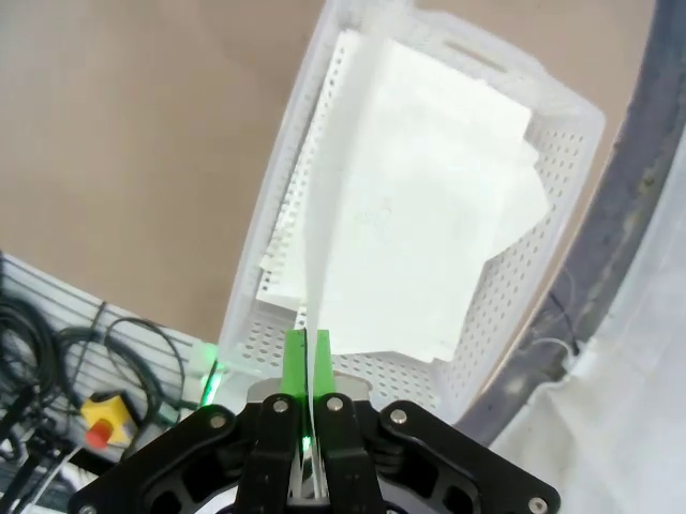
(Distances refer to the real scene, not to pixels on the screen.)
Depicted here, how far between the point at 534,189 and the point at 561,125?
6.0cm

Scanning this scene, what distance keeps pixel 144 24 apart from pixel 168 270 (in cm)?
22.8

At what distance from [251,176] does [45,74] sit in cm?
24.7

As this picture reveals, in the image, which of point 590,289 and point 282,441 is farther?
point 590,289

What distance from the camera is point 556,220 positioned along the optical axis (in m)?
0.26

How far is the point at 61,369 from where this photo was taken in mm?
534

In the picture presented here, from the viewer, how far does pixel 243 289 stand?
0.914ft

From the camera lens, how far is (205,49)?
0.894 feet

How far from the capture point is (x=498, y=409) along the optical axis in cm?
152.3

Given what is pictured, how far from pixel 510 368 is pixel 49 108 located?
5.332ft

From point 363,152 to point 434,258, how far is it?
10.6cm

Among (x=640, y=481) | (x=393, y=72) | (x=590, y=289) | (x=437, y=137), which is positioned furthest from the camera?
(x=590, y=289)

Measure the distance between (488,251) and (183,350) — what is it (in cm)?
43.5

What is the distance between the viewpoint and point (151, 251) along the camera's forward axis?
33.1 cm

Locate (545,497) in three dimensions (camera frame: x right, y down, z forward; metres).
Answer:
(0.045, 0.051, 0.068)

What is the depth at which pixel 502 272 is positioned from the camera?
0.31m

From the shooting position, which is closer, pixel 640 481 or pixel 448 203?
pixel 448 203

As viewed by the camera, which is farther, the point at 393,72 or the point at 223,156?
the point at 223,156

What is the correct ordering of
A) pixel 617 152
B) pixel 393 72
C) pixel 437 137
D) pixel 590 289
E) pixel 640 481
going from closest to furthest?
pixel 393 72, pixel 437 137, pixel 640 481, pixel 617 152, pixel 590 289

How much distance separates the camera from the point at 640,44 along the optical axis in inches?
10.41

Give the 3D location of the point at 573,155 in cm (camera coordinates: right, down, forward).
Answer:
(17.4, -8.4, 25.1)

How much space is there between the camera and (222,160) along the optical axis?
1.004 ft

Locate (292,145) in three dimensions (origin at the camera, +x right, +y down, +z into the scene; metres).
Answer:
(-0.035, -0.083, 0.257)
